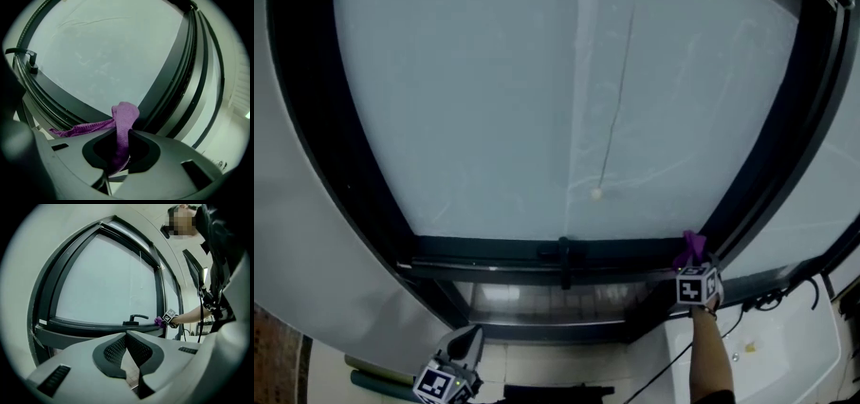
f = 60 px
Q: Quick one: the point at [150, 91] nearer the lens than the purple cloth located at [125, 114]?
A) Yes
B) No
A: B) No
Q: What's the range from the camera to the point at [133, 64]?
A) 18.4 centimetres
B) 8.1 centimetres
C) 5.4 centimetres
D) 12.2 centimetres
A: D) 12.2 centimetres
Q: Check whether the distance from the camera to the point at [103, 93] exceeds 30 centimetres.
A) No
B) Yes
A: A) No
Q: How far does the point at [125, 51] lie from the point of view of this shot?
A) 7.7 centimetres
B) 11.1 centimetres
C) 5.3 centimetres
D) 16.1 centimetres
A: B) 11.1 centimetres
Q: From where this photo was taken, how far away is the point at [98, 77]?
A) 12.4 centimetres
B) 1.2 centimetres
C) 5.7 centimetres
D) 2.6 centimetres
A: A) 12.4 centimetres
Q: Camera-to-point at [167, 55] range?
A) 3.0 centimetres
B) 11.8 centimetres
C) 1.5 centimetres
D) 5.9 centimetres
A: B) 11.8 centimetres
